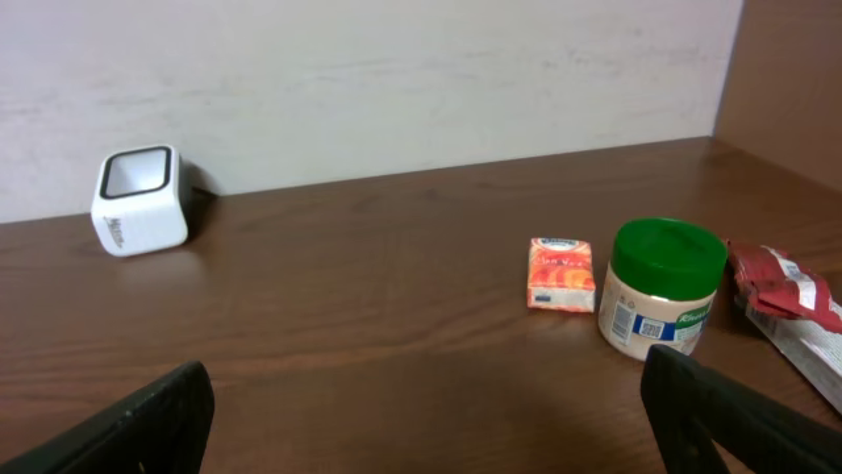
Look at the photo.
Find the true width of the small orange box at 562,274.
~53mm.
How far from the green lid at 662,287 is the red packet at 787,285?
~86mm.
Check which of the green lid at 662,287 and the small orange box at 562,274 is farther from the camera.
The small orange box.
